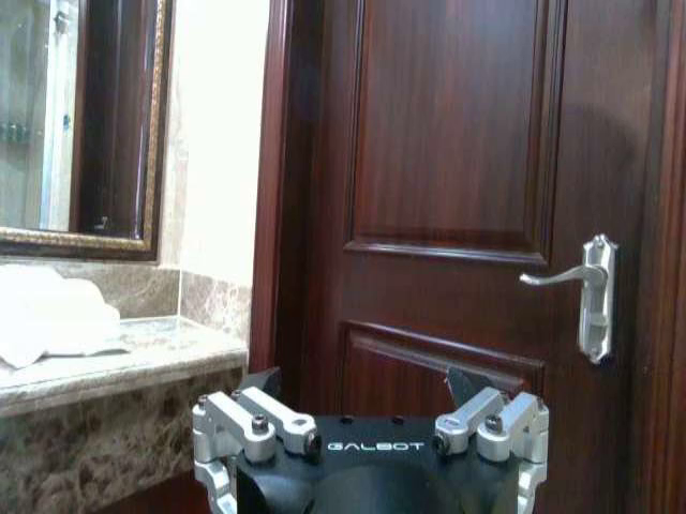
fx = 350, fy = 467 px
Input: How much distance separates the camera from the surface at (x=651, y=314)? I need it in cm.
Output: 40.8
Input: Which is the more distant of the surface at (x=325, y=24) and the surface at (x=491, y=331)?
Output: surface at (x=325, y=24)
Input: whether the surface at (x=503, y=305) is farther from the viewer than the surface at (x=392, y=80)
(Y/N)
Output: N
Input: What's the camera depth reading for the surface at (x=341, y=75)? I need it in cm.
Output: 85.6
